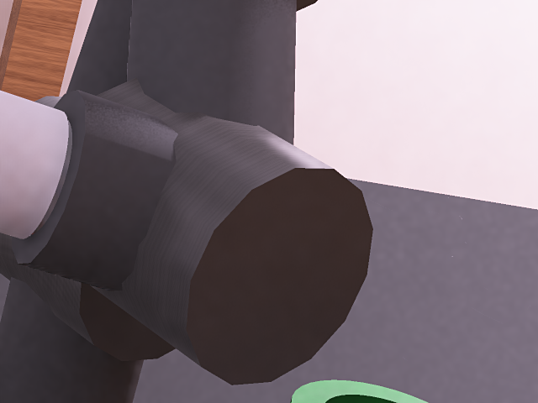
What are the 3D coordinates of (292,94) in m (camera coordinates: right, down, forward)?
(0.010, -0.046, 0.818)

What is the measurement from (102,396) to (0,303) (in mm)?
272

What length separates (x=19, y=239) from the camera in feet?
2.54

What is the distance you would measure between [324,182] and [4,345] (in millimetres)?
237

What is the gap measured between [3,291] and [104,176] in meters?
0.47

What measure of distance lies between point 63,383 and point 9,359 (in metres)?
0.03

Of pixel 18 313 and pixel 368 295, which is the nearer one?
pixel 18 313

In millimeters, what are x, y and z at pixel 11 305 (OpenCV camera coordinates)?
(-123, 50, 916)

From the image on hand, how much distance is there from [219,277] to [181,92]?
9.0 cm

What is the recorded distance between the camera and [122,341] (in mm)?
887

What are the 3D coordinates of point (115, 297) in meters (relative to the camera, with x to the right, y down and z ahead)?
(-0.063, 0.039, 0.782)

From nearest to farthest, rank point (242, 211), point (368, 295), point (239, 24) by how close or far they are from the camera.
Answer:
point (242, 211) → point (239, 24) → point (368, 295)

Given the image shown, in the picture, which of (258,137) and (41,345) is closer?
(258,137)

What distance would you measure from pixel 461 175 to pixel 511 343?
2499mm

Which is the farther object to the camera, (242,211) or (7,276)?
(7,276)

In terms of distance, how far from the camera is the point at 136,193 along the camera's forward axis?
2.436ft

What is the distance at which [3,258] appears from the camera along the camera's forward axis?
908 mm

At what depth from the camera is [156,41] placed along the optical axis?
2.642ft

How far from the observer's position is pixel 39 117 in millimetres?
745

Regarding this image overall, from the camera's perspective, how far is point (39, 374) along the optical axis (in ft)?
2.98

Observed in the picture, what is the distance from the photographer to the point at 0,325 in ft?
3.04

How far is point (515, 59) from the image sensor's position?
3754 mm

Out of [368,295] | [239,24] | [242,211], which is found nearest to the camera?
[242,211]
